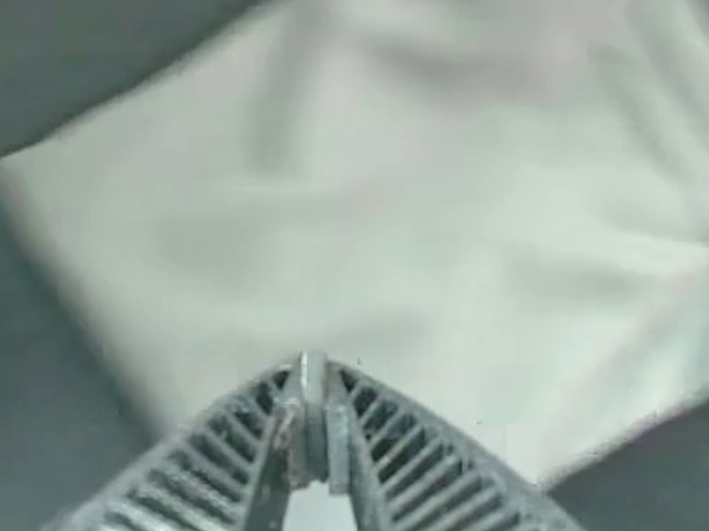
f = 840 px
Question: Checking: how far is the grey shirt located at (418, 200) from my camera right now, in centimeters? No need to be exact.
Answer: 27 centimeters

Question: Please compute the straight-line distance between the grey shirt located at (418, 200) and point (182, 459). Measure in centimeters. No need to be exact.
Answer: 17 centimeters

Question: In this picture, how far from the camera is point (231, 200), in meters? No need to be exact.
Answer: 0.27 meters

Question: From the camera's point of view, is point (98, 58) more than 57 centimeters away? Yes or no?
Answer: no

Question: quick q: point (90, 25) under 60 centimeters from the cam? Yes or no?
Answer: yes

